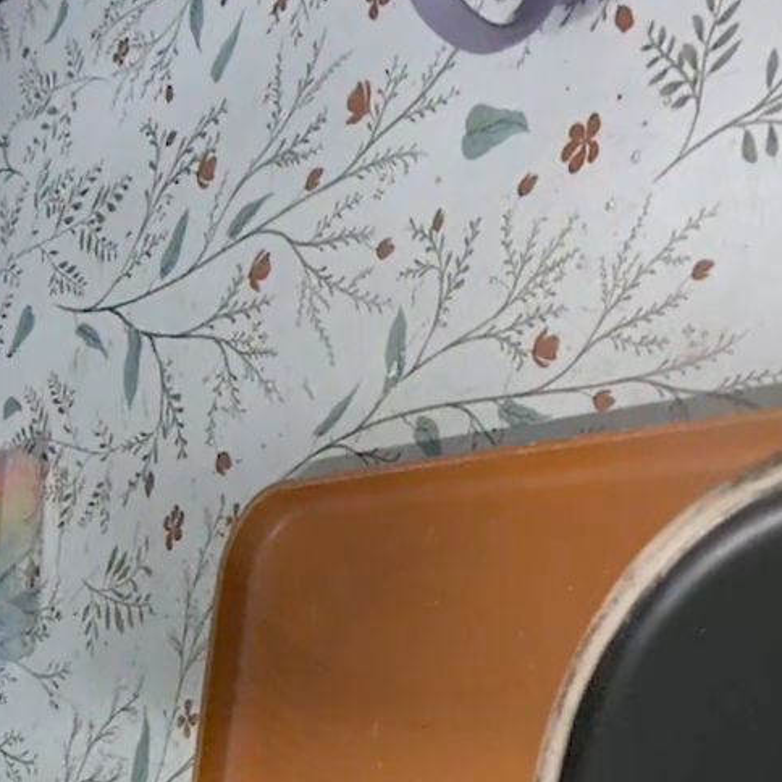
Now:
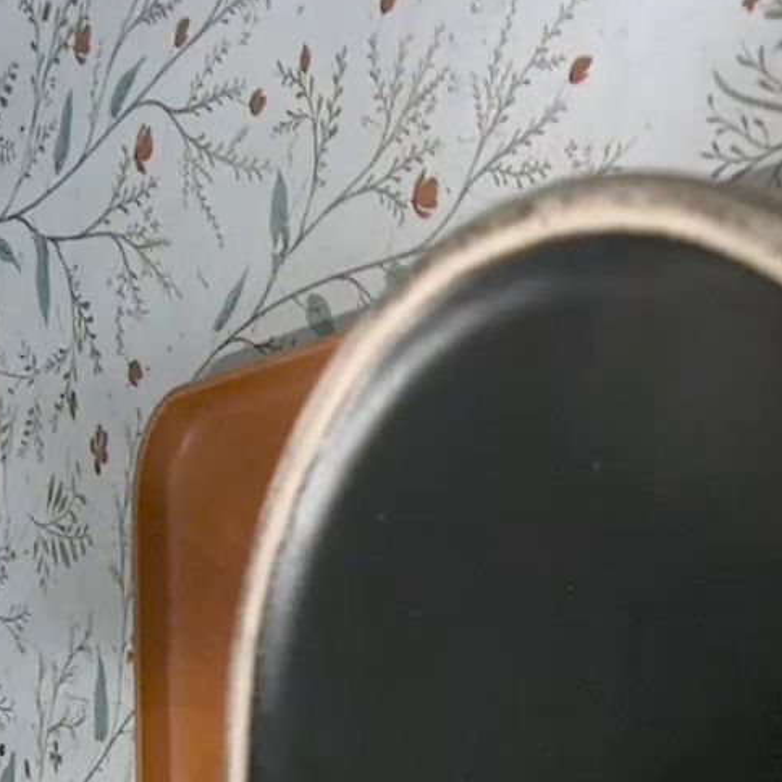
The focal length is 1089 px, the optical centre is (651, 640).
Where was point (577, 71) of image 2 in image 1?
[699, 271]
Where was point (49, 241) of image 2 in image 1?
[143, 335]
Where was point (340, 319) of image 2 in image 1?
[450, 440]
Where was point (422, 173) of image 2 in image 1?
[544, 330]
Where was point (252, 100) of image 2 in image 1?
[380, 246]
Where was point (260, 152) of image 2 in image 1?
[383, 290]
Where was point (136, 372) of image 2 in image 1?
[224, 462]
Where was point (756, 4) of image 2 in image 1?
out of view
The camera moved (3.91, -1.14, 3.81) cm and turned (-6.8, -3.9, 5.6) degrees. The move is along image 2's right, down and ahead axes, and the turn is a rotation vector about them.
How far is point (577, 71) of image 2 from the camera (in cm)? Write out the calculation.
In image 1: (699, 271)
Lens distortion: small, but non-square pixels can throw off triangulation
Depth ≈ 24.7 cm
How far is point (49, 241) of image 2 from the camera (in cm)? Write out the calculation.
In image 1: (143, 335)
Lens distortion: small, but non-square pixels can throw off triangulation
Depth ≈ 45.0 cm
